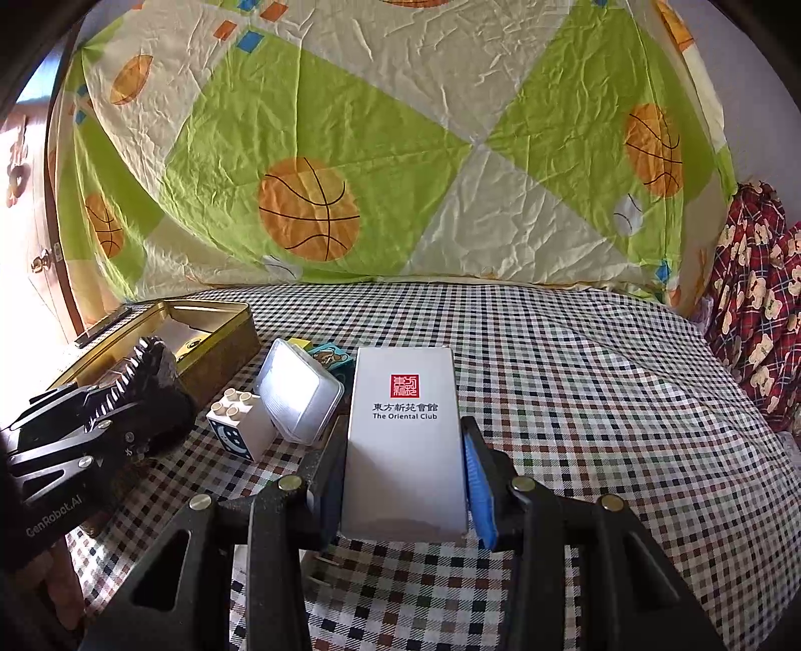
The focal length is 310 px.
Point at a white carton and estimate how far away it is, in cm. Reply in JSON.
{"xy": [404, 466], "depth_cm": 9.7}
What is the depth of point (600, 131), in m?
0.294
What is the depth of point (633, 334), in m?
0.313
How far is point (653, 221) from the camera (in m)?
0.339
